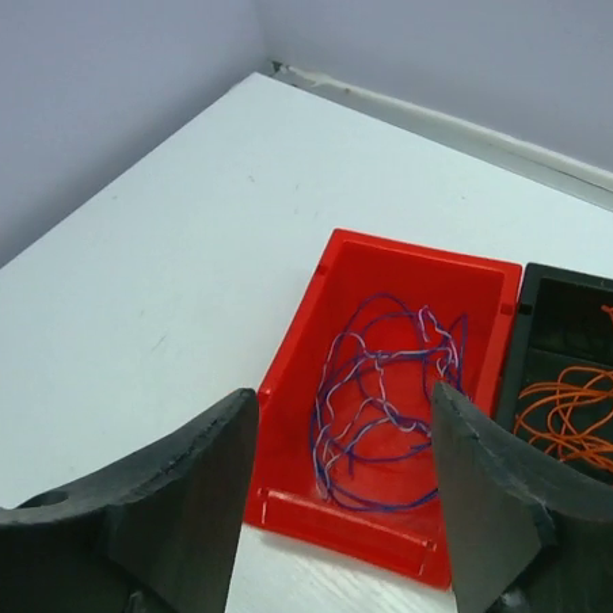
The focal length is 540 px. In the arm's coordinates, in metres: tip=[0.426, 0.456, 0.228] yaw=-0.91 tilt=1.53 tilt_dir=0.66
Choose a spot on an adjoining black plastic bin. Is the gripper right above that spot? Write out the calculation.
Adjoining black plastic bin: pixel (563, 328)
Spot straight below the gripper: (383, 551)
Error right in the image: about 0.117 m
Error up in the image: about 0.127 m
Image right, in the arm's axes = (cos(yaw), sin(yaw)) = (cos(-0.91), sin(-0.91)) = (0.614, -0.790)
Image up, in the arm's axes = (-sin(yaw), cos(yaw)) = (0.790, 0.614)
Move = error right * image right + error up * image up = 0.117 * (0.614, -0.790) + 0.127 * (0.790, 0.614) = (0.172, -0.014) m
New position = tip + move = (0.426, 0.456) + (0.172, -0.014) = (0.598, 0.442) m
Distance to move = sqrt(0.172^2 + (-0.014)^2) = 0.173 m
Lined up (within 0.02 m)? 0.173 >= 0.02, so no
